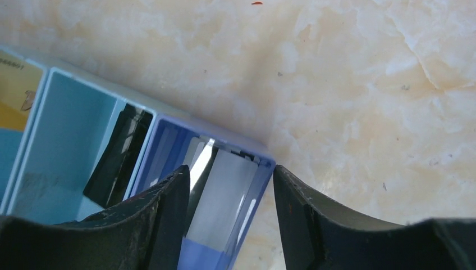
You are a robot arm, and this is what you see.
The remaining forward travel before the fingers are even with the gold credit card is 64 millimeters.
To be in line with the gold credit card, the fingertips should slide 152 millimeters to the left.
